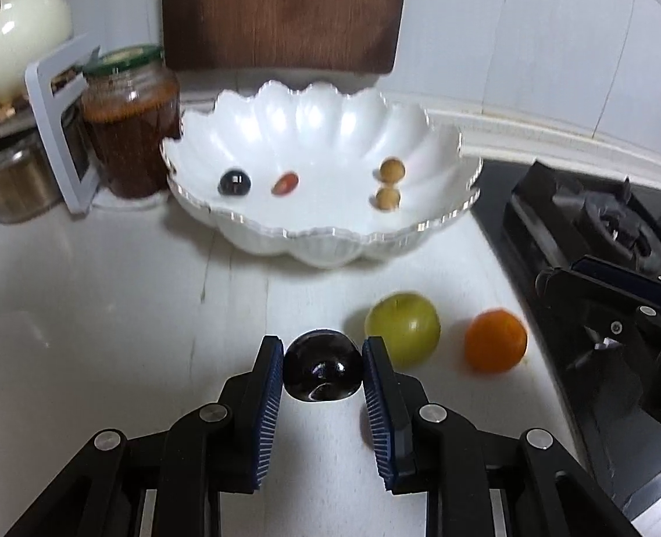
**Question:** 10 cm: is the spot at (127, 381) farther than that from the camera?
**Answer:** yep

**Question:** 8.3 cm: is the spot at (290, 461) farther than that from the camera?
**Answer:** yep

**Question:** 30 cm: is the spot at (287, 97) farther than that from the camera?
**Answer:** yep

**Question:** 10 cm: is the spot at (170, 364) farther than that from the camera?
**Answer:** yep

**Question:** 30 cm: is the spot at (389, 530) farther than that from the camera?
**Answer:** nope

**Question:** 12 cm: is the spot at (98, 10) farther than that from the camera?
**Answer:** yep

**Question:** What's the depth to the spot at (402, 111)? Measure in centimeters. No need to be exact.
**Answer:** 38

